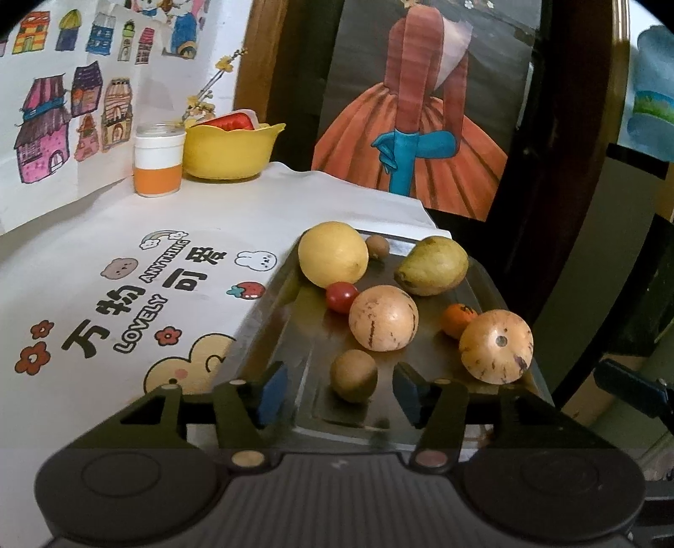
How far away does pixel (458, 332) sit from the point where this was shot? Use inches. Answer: 8.8
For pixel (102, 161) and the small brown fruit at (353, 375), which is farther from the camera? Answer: pixel (102, 161)
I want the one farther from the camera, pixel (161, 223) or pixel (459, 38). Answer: pixel (459, 38)
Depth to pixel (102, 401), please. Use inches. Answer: 5.0
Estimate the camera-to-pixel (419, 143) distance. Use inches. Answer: 32.3
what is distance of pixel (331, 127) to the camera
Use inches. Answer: 31.3
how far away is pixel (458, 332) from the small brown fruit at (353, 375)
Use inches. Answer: 4.1
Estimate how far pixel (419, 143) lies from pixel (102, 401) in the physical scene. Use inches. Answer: 36.4
